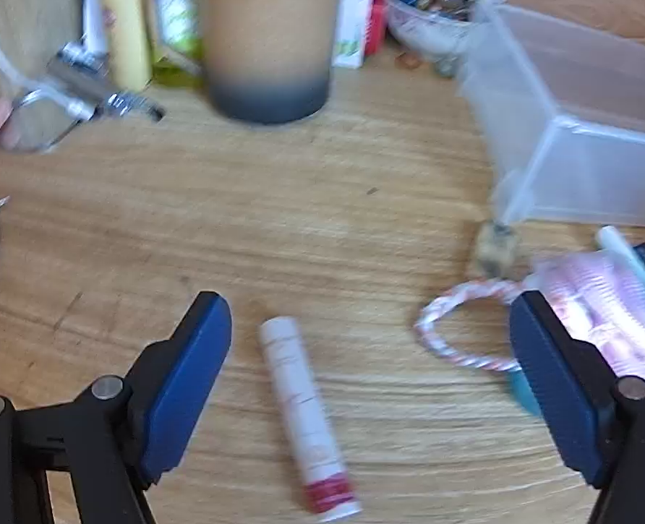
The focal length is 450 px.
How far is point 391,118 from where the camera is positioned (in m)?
0.291

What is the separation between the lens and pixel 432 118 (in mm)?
295

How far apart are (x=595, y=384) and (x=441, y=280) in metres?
0.143

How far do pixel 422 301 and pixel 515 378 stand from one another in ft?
0.187

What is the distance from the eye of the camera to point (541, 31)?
280mm

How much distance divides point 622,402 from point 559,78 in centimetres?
33.8

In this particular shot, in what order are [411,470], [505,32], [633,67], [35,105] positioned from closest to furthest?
[411,470], [505,32], [35,105], [633,67]

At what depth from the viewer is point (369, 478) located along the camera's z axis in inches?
6.09

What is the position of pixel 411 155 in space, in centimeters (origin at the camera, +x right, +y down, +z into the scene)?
(5.5, -6.7, 26.9)

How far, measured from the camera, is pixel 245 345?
185mm

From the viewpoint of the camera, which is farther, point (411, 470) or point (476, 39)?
point (476, 39)

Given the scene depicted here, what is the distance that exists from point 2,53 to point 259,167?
21.2 cm

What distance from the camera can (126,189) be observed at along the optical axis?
0.230 meters

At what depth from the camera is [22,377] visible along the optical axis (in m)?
0.160

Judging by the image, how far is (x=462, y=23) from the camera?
0.951ft

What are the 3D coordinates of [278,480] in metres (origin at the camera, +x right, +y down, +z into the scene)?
(-0.018, 0.083, 0.152)

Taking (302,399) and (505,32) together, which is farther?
(505,32)

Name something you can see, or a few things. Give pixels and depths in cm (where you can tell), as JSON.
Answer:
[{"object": "brown lidded mug", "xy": [269, 25], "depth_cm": 21.2}, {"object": "bagged pink rope", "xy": [623, 330]}]
